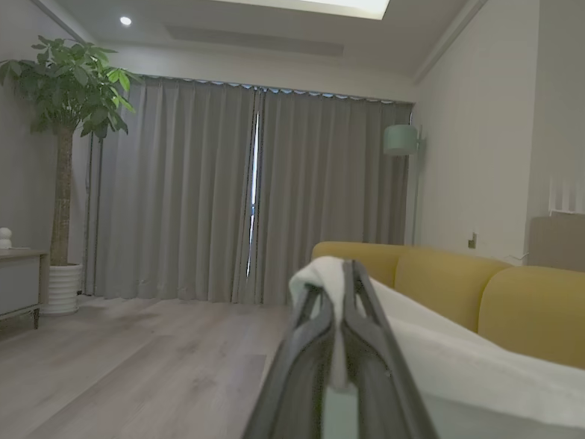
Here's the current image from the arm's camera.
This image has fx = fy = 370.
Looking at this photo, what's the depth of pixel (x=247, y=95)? It's roughly 354.5cm from the lens.
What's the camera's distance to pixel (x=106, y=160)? Roughly 351.3cm from the viewpoint.
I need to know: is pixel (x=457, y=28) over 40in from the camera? Yes.
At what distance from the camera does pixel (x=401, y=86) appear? Around 350.0cm.
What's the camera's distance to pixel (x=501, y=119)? It's about 186.3cm away.
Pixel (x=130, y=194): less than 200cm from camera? No.
